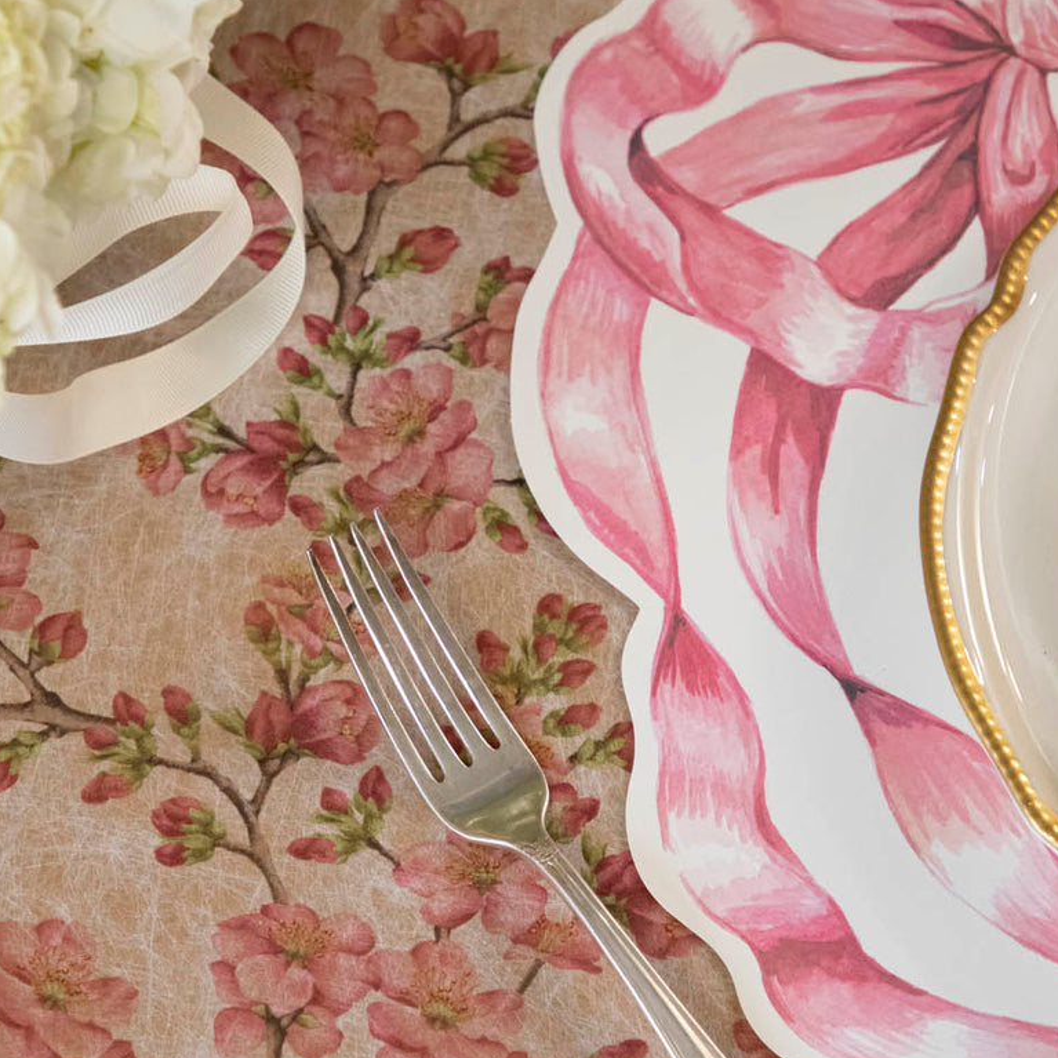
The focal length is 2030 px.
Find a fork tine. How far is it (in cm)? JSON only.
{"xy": [396, 665], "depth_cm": 38.7}
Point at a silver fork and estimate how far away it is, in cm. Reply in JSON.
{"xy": [512, 815], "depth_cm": 38.8}
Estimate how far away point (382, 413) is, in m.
0.404
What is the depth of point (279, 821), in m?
0.393
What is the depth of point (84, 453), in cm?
38.9
